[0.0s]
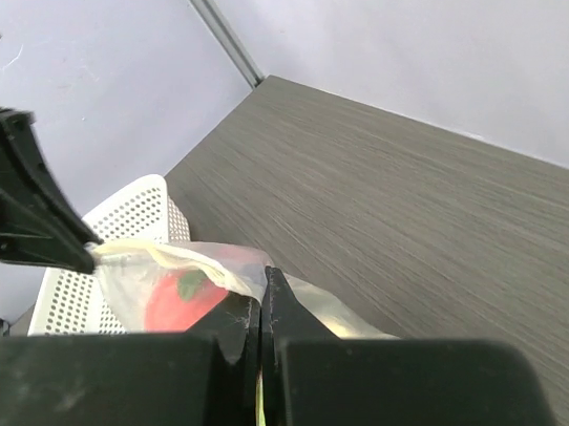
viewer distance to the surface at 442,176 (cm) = 45.0
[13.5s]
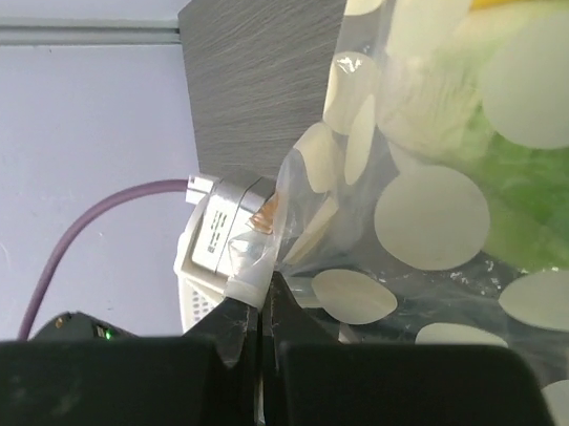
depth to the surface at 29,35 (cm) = 56.1
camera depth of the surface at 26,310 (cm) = 61.5
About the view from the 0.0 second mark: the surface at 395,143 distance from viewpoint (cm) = 51.9
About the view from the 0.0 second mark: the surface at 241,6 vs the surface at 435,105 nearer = surface at 435,105
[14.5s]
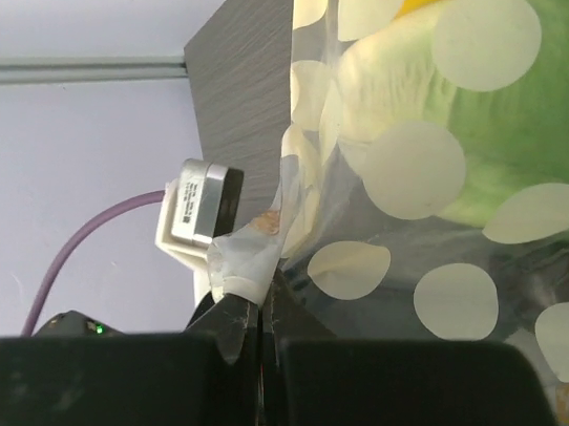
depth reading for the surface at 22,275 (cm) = 59.0
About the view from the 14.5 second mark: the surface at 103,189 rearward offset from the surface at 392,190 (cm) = 45.5
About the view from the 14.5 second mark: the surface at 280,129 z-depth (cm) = 44.9
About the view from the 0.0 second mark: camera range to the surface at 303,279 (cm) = 46.3
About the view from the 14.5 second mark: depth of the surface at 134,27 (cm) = 53.8
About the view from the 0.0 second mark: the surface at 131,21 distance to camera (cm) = 72.0
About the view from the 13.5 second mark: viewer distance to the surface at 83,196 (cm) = 63.8
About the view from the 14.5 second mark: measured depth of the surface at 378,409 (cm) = 3.1
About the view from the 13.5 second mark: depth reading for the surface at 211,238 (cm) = 17.2
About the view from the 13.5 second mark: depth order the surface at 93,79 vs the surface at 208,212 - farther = surface at 93,79
